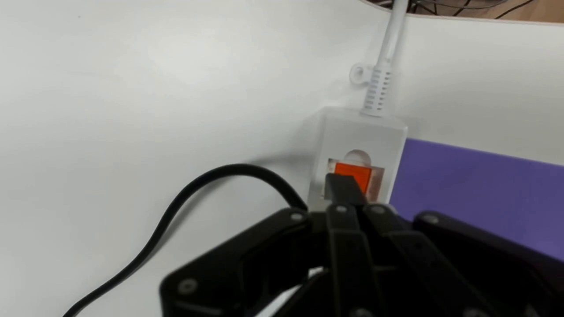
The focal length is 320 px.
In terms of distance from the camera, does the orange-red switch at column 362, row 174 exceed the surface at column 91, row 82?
No

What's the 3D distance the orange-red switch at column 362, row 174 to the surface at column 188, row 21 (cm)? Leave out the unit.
15.1

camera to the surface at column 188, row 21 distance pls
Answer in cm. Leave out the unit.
21.5

